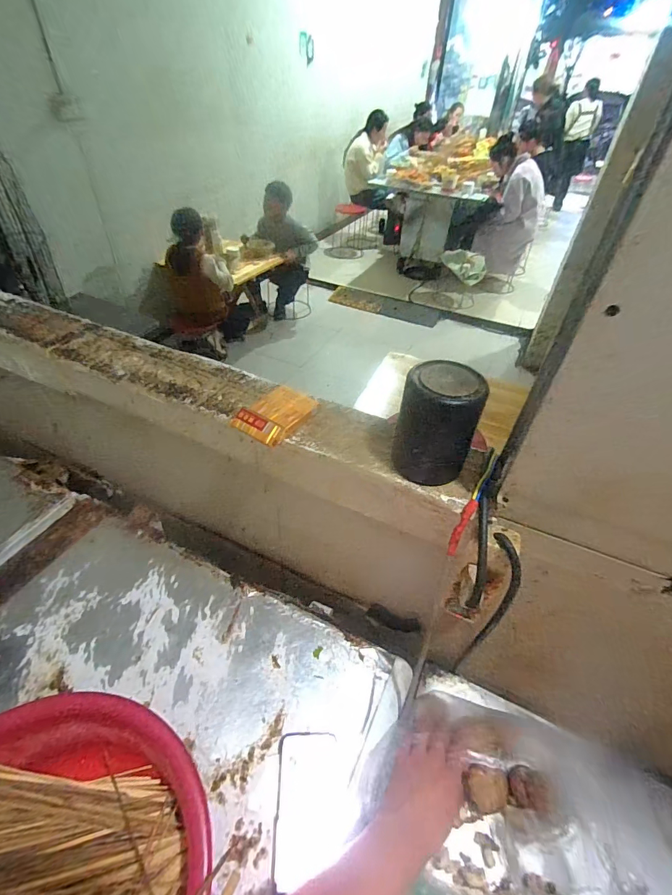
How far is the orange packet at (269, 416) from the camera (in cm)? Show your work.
Endpoints: (231, 424), (318, 403)
Real size ~ 12.0 cm
Size in pixels = sqrt((318 - 231)**2 + (424 - 403)**2) = 89 px
Focal length ~ 400 px
Distance from the camera = focal length * real size / size in pixels = 400 * 12.0 / 89 = 53.9 cm
